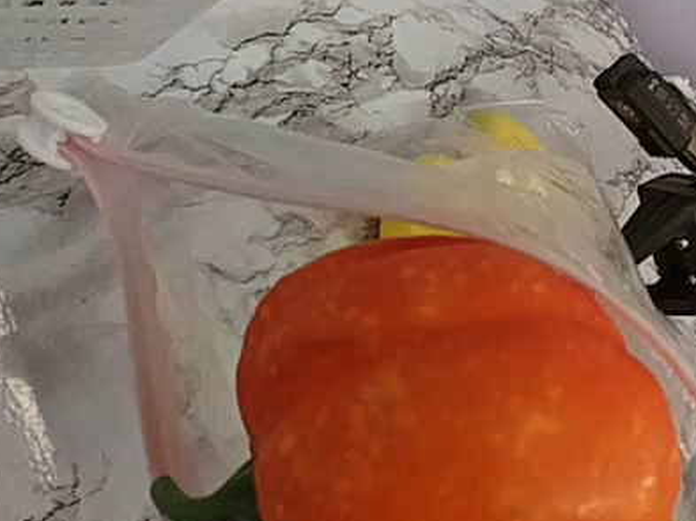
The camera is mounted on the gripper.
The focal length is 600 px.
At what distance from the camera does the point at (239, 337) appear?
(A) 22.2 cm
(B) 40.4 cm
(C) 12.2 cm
A
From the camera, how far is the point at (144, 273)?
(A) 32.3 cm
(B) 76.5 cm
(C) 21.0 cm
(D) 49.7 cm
C
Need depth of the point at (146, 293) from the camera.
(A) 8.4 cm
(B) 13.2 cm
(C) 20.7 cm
C
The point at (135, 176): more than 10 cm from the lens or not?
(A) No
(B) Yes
B
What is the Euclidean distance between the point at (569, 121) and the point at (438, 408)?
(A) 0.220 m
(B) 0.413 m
B
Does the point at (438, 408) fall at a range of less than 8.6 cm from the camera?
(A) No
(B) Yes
B
